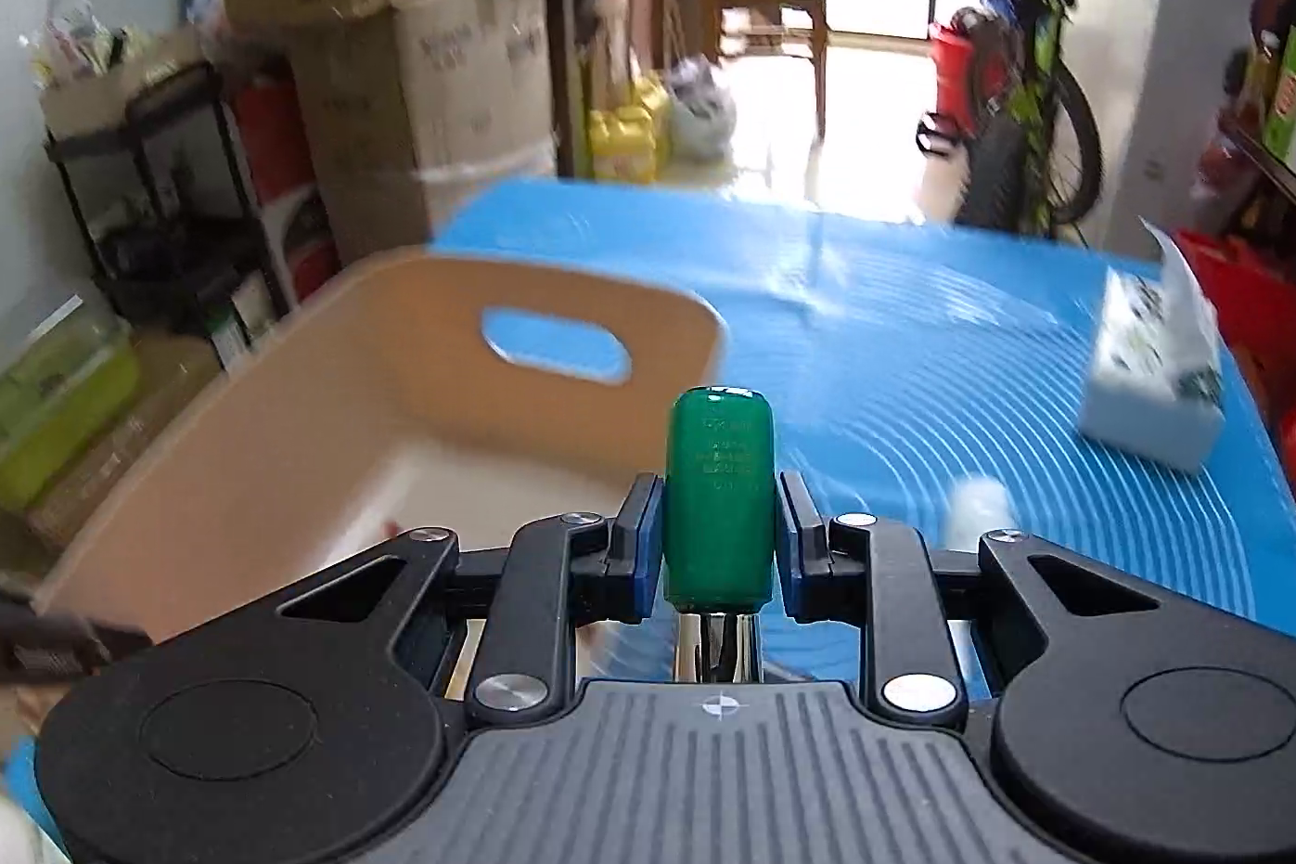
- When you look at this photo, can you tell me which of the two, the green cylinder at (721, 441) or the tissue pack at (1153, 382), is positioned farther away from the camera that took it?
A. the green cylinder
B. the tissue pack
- B. the tissue pack
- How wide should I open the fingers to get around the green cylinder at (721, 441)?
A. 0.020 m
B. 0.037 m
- A. 0.020 m
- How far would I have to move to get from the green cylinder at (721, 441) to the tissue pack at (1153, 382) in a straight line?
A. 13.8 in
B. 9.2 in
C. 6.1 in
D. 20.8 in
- A. 13.8 in
